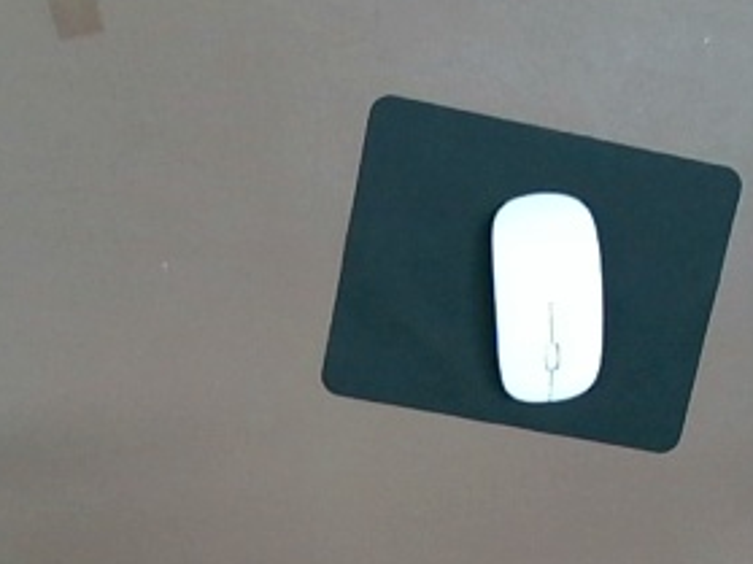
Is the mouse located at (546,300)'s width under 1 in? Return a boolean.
false
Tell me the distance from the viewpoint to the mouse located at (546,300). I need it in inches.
I'd estimate 22.3 in.
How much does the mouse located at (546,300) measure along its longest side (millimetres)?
I make the mouse located at (546,300) about 112 mm.
